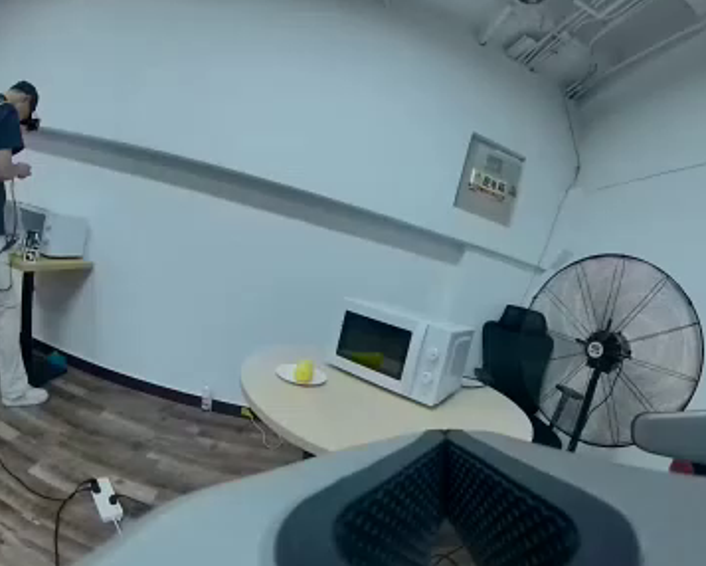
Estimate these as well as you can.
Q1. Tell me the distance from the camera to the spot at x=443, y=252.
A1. 1.96 meters.

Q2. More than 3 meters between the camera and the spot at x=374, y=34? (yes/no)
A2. No.

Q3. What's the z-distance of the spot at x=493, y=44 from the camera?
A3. 1.74 meters.

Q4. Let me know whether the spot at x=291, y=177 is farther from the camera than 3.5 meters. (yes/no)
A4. No.

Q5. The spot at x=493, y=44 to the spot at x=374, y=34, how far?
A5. 0.92 meters.

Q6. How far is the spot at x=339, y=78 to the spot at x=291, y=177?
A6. 0.70 meters.

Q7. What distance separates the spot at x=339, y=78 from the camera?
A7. 1.69 meters.

